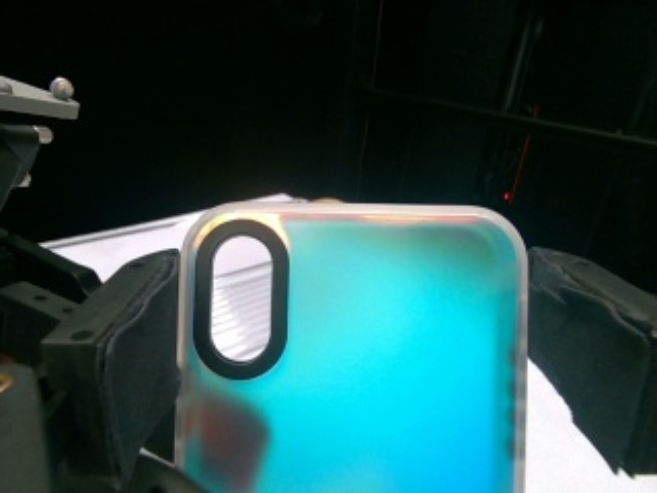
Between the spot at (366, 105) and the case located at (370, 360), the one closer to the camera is the case located at (370, 360).
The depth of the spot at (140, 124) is 89 centimetres.
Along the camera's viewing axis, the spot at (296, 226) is 9 centimetres out.
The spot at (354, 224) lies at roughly 9 centimetres from the camera.
